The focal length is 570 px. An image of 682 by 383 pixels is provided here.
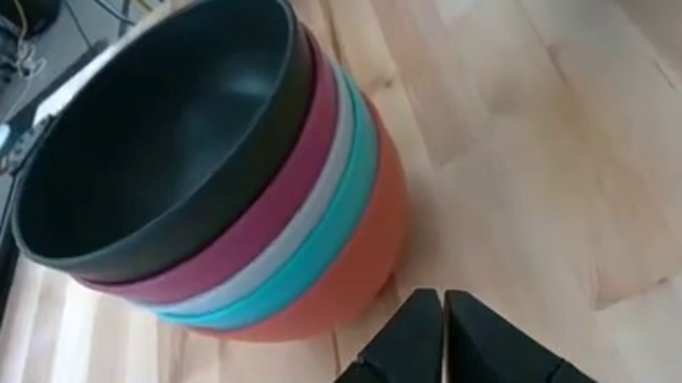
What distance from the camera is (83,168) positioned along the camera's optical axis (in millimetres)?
297

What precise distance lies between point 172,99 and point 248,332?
13.5 cm

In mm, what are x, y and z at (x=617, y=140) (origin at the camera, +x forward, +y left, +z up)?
(274, -137, 25)

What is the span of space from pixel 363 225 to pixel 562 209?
10.3 cm

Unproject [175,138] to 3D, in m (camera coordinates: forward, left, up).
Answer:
(0.316, 0.088, 0.028)

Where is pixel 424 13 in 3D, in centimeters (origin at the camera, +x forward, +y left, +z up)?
(41.8, -6.2, 13.0)

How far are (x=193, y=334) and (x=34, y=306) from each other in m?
0.235

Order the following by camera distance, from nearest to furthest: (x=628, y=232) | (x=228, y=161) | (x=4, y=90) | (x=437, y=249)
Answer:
1. (x=228, y=161)
2. (x=628, y=232)
3. (x=437, y=249)
4. (x=4, y=90)

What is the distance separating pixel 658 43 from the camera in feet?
0.942

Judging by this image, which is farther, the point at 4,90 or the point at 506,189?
the point at 4,90

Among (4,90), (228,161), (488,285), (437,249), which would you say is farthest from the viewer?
(4,90)

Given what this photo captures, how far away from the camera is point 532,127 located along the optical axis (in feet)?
1.012

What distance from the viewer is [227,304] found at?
0.232 m

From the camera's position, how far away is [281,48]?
0.272 metres

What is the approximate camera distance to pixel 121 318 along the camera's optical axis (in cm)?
45.0

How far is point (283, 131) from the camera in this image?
0.701 ft

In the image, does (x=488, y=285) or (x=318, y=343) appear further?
(x=318, y=343)

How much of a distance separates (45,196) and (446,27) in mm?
267

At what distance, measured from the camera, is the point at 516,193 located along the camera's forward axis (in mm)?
294

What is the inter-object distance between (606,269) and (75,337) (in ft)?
1.351

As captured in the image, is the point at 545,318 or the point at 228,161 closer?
the point at 228,161

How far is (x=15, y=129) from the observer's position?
3456mm

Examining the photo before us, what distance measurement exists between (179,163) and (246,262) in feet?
0.373
